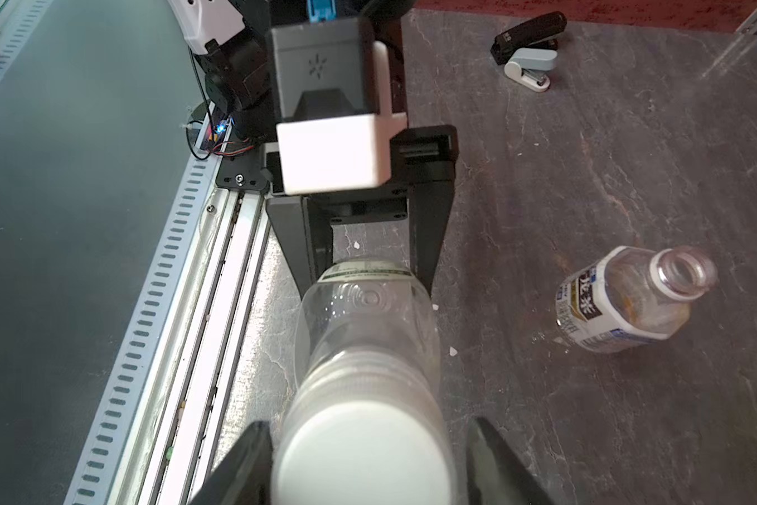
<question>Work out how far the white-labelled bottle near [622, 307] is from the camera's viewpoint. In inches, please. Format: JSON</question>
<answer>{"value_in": 10.0}</answer>
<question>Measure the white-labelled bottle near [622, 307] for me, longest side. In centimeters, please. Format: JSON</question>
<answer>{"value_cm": 11.0}</answer>
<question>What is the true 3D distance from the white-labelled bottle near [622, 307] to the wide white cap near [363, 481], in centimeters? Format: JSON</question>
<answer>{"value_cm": 25.4}</answer>
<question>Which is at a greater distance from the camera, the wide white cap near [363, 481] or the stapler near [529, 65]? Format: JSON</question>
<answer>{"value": "stapler"}</answer>
